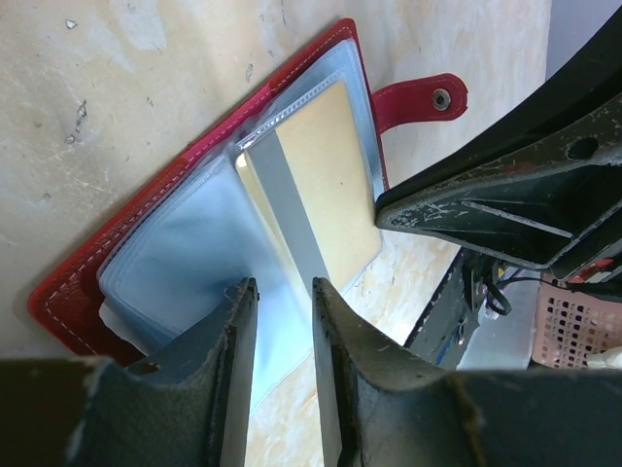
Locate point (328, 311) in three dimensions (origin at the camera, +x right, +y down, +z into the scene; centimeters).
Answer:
(0.4, 2.0, 11.0)

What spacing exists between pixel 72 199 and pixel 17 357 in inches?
1.58

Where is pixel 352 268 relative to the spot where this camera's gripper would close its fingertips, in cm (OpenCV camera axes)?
(3.0, -0.2, 6.2)

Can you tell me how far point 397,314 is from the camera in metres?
0.291

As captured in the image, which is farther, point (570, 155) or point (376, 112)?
point (376, 112)

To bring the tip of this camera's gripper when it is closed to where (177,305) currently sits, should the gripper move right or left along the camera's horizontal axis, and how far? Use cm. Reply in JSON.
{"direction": "left", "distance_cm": 3.2}

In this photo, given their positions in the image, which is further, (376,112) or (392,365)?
(376,112)

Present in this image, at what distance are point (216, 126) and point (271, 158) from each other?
1.00 inches

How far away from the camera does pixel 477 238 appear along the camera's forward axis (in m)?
0.196

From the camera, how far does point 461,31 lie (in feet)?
0.969

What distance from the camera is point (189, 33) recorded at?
0.119 meters

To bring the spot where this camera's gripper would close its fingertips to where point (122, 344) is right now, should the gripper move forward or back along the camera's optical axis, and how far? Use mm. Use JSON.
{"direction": "back", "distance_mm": 32}

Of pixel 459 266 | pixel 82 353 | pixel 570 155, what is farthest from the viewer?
pixel 459 266

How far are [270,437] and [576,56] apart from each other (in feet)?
0.654

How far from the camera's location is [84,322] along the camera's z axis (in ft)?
0.349

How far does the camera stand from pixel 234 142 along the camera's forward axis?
13.8 centimetres

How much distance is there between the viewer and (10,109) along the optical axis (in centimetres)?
8.6

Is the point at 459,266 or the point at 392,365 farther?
the point at 459,266

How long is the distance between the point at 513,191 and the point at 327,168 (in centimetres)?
7.6

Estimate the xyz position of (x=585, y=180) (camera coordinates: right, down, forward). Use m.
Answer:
(0.109, -0.021, 0.173)

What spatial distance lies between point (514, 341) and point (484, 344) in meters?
0.230

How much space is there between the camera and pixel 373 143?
20.6 centimetres

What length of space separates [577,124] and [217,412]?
0.505 feet

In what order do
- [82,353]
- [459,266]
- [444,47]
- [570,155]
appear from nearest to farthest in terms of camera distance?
1. [82,353]
2. [570,155]
3. [444,47]
4. [459,266]

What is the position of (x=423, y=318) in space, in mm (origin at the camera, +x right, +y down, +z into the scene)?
(88, 67, 337)

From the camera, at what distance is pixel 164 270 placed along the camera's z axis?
12.3 cm

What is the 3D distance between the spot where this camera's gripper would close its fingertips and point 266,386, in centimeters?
5.4
